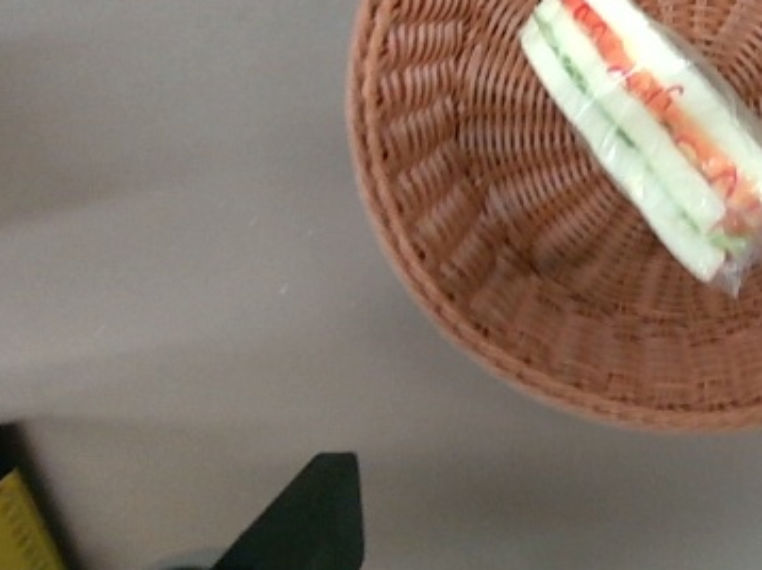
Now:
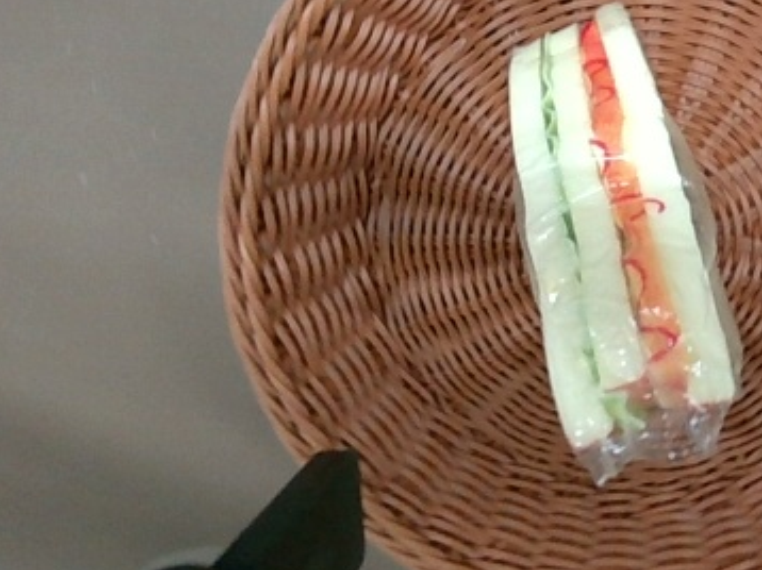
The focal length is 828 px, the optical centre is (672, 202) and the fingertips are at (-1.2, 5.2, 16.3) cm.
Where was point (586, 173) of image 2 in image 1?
[617, 94]
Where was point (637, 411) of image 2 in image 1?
[735, 236]
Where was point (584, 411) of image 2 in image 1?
[699, 255]
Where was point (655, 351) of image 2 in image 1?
[725, 190]
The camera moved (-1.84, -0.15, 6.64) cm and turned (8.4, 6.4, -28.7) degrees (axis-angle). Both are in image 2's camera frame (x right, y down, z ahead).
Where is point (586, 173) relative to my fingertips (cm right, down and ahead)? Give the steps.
Same point in image 1: (617, 94)
Lens distortion: small
Corrected for the turn = (617, 94) rotated by (-8.4, -6.4, 28.7) degrees = (557, 175)
Parallax in x = 557 - 586 = -29 px
Pixels from centre = 557 - 672 = -115 px
Depth = (focal length * move right - pixels from centre * move ahead) / parallax = (828 * (-1.84) - (-115) * 6.64) / (-29) = (-1523.52 - (-763.6)) / (-29) = -759.92 / (-29) = 26.2 cm
Right of the camera = (x - centre x) * depth / focal length = (586 - 672) * 26.2 / 828 = -2.7 cm
Down from the camera = (y - centre y) * depth / focal length = (173 - 202) * 26.2 / 828 = -0.9 cm
From the fingertips = (right, down, depth) - fingertips = (-2.7, -0.9, 26.2) - (-1.2, 5.2, 16.3) = (-1.5, -6.1, 9.9) cm
Would closing now pinch that exact spot? no
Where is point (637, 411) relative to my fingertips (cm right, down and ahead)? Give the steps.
Same point in image 1: (735, 236)
Lens distortion: small
Corrected for the turn = (735, 236) rotated by (-8.4, -6.4, 28.7) degrees = (592, 358)
Parallax in y = 358 - 411 = -53 px
Pixels from centre = 358 - 202 = 156 px
Depth = (focal length * move down - pixels from centre * move ahead) / parallax = (828 * (-0.15) - 156 * 6.64) / (-53) = (-124.2 - 1035.84) / (-53) = -1160.04 / (-53) = 21.9 cm
Right of the camera = (x - centre x) * depth / focal length = (637 - 672) * 21.9 / 828 = -0.9 cm
Down from the camera = (y - centre y) * depth / focal length = (411 - 202) * 21.9 / 828 = 5.5 cm
From the fingertips = (right, down, depth) - fingertips = (-0.9, 5.5, 21.9) - (-1.2, 5.2, 16.3) = (0.3, 0.3, 5.6) cm
Would closing now pinch that exact spot? no
